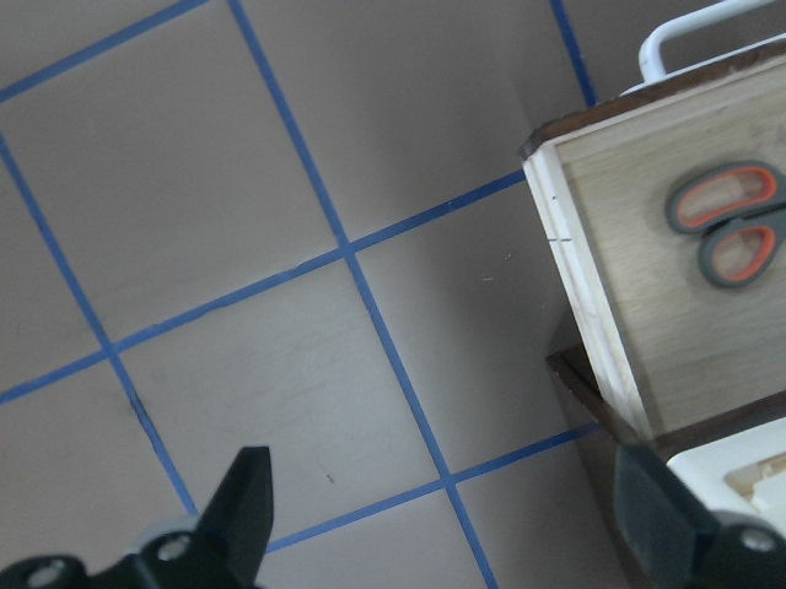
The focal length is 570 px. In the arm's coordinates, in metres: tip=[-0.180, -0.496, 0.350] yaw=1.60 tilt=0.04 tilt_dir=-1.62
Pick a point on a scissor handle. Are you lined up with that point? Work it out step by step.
Scissor handle: pixel (738, 189)
Spot straight below the gripper: (426, 319)
Offset right in the image ≈ 0.202 m
Offset up in the image ≈ 0.102 m
Image right, in the arm's axes = (cos(yaw), sin(yaw)) = (cos(1.60), sin(1.60)) = (-0.029, 1.000)
Image up, in the arm's axes = (-sin(yaw), cos(yaw)) = (-1.000, -0.029)
Move = offset right * image right + offset up * image up = 0.202 * (-0.029, 1.000) + 0.102 * (-1.000, -0.029) = (-0.108, 0.199) m
New position = tip + move = (-0.180, -0.496) + (-0.108, 0.199) = (-0.288, -0.297) m
Length of the move = sqrt((-0.108)^2 + 0.199^2) = 0.226 m
Lined up (within 0.02 m)? 0.226 >= 0.02, so no
